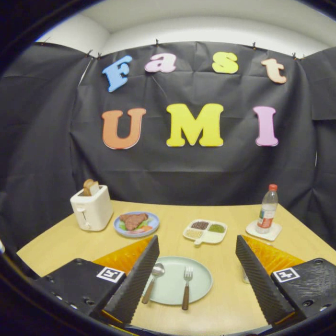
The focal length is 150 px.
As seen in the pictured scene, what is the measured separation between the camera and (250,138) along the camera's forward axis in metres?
0.854

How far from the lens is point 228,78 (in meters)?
0.824

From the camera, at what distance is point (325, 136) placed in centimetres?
56.5

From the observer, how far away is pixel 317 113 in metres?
0.597

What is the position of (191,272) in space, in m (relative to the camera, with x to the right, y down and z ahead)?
(0.044, 0.320, 0.320)

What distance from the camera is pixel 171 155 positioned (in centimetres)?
95.2

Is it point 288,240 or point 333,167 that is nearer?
point 288,240

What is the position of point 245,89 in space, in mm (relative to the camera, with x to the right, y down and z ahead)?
(486, -630, 820)

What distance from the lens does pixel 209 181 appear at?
3.057 ft

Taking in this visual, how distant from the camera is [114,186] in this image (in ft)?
3.258

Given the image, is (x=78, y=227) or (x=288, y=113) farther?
(x=288, y=113)

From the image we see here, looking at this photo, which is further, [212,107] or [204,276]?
[212,107]

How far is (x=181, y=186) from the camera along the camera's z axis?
3.153 ft

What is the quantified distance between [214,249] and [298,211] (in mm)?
825

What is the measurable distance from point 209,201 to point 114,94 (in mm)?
1050

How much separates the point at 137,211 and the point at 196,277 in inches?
17.53

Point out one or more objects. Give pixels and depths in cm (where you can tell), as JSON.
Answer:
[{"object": "plate", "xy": [172, 291]}, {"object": "square black-and-white marker", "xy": [110, 274]}, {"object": "white ceiling", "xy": [198, 3]}, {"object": "bottle", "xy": [268, 209], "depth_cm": 43.6}]

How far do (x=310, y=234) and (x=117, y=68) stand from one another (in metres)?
1.578
